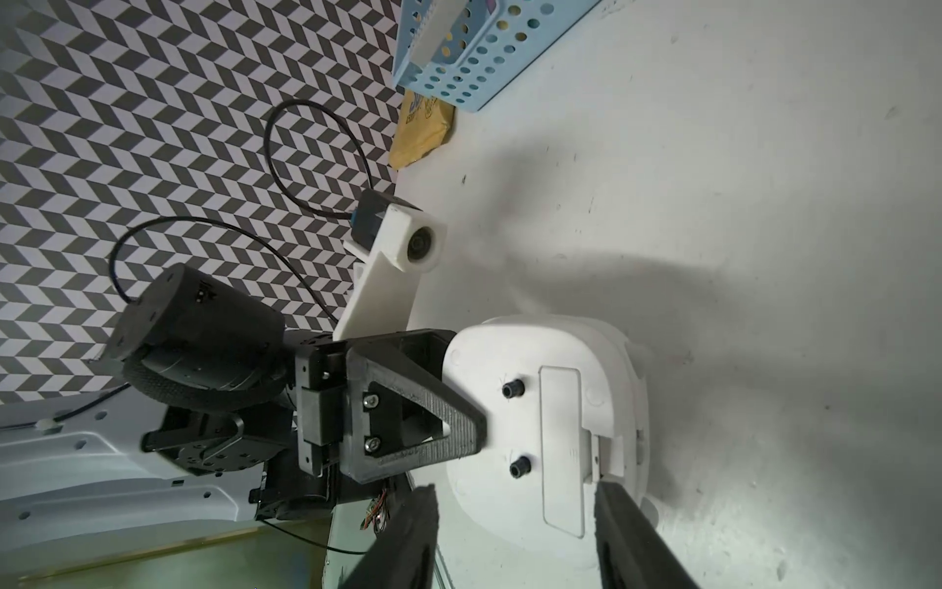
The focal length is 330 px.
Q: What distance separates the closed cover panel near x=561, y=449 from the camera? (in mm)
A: Maybe 115 millimetres.
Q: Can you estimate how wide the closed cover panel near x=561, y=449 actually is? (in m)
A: My estimate is 0.016 metres.
